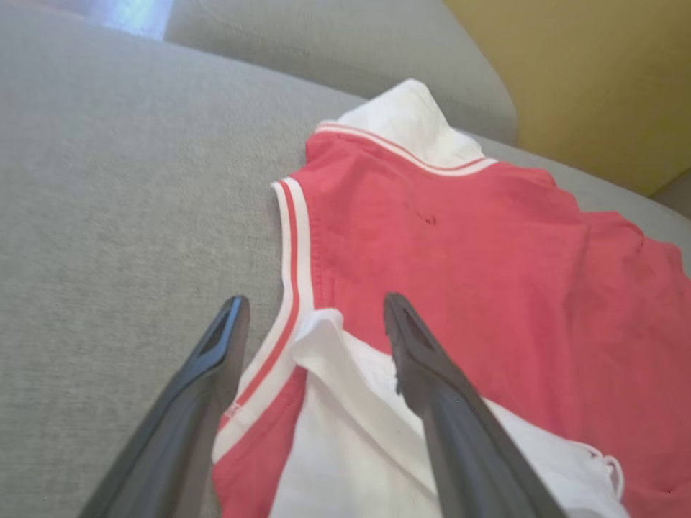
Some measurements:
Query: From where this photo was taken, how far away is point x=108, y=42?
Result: Somewhere near 24.3 cm.
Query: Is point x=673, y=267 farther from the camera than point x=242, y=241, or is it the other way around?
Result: I'd go with point x=673, y=267.
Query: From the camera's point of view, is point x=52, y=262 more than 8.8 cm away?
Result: Yes
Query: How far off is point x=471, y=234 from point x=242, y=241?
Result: That's roughly 14.7 cm.
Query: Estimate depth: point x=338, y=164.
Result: The camera is 21.0 cm from point x=338, y=164.
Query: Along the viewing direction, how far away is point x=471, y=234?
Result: The depth is 23.6 cm.
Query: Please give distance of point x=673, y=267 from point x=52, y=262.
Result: Close to 44.7 cm.
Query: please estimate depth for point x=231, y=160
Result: Around 20.6 cm.
